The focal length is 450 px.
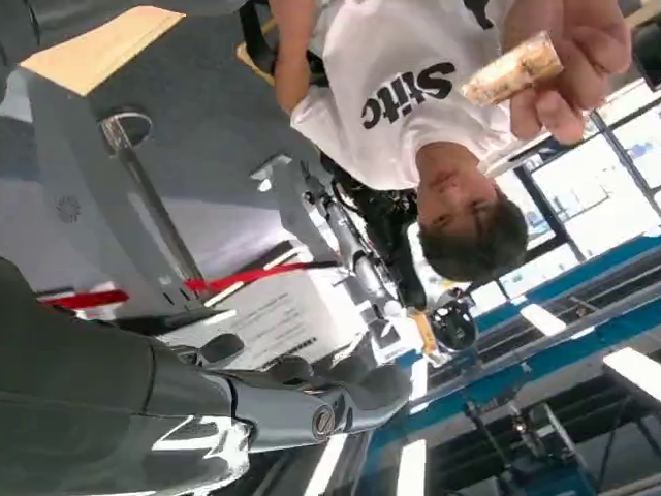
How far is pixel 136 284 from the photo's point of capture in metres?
1.28

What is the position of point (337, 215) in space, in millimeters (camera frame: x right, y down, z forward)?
(23, -138, 1917)

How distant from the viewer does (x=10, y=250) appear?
7.781 ft

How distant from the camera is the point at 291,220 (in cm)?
337.4

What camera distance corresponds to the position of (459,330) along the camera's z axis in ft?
6.60

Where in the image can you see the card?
[511, 70]

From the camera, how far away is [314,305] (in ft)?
19.91

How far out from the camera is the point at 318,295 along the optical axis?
6.05 meters

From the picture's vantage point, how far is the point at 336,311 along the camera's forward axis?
19.749 feet

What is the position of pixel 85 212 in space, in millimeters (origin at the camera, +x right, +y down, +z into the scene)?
(-754, -110, 1311)

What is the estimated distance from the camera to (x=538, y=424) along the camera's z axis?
6.014 feet
